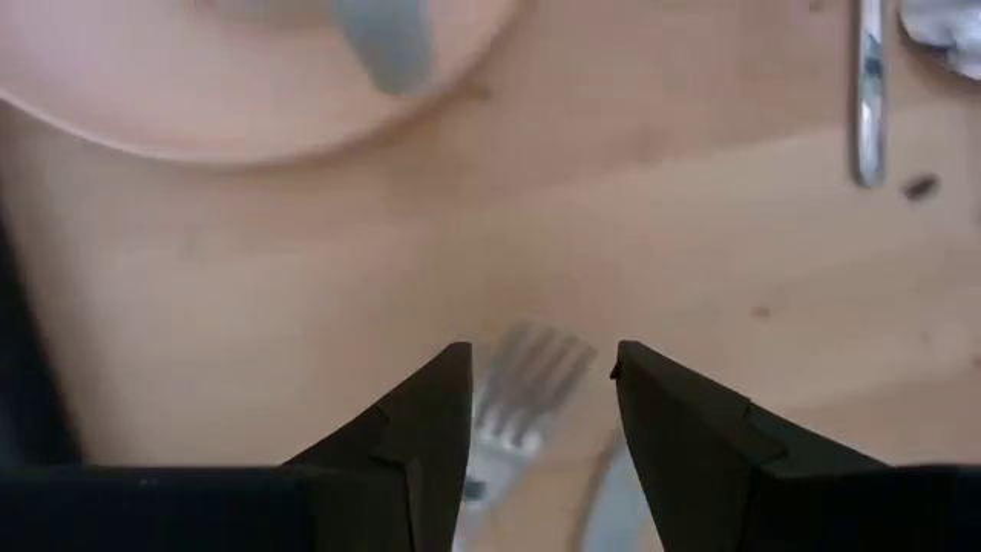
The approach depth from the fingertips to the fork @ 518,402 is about 1.8 in.
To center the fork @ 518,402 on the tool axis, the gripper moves 0.1 in left and 1.5 in down.
